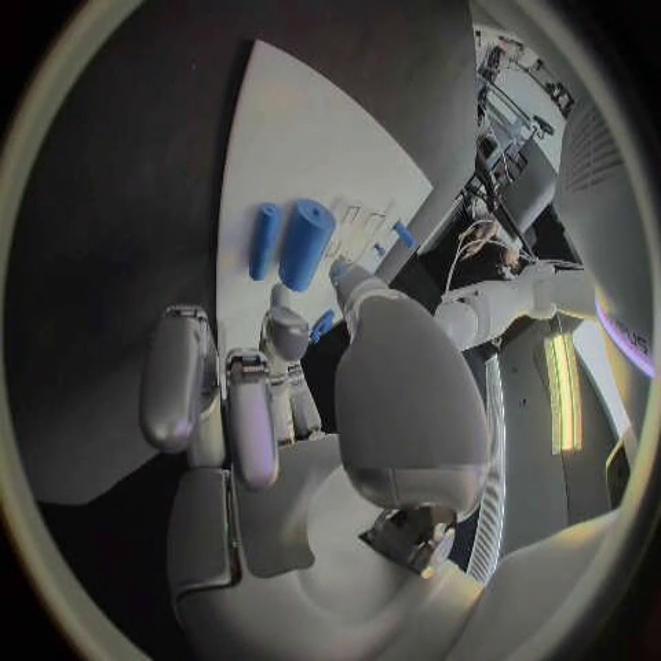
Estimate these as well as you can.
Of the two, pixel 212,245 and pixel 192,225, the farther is pixel 212,245.
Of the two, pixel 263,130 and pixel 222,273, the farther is pixel 222,273.
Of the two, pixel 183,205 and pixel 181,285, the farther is pixel 181,285.
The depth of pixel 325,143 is 10.7 centimetres.
